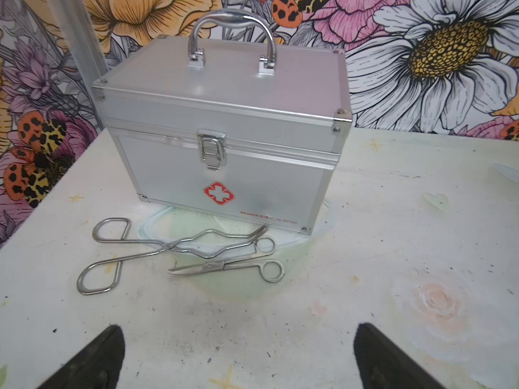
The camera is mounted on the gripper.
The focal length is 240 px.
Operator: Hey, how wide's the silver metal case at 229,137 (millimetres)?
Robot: Maybe 250 mm.
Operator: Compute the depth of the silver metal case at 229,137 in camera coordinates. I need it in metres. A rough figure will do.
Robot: I'd estimate 0.24 m.
